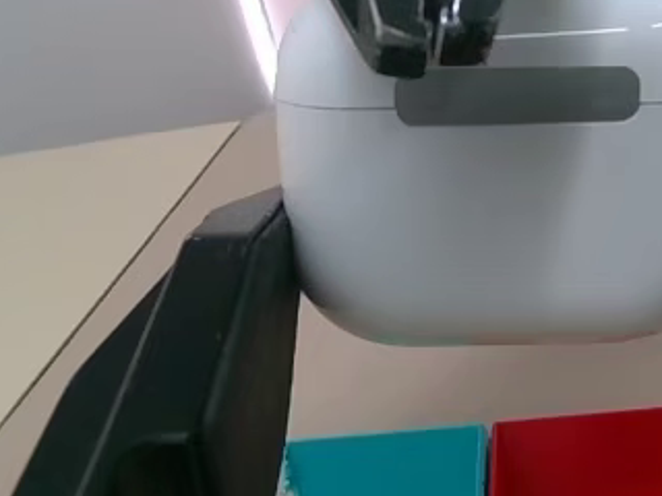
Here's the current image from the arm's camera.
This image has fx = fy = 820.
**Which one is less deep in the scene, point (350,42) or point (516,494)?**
point (350,42)

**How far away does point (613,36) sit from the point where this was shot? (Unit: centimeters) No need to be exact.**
7 cm

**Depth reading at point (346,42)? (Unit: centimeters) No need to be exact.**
8 cm

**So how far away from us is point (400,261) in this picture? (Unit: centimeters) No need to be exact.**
9 cm

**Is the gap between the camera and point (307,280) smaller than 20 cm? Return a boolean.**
true

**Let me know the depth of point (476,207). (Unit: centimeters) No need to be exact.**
8 cm

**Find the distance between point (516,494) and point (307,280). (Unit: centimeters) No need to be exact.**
19 cm

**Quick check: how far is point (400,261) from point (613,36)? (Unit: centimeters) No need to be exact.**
3 cm

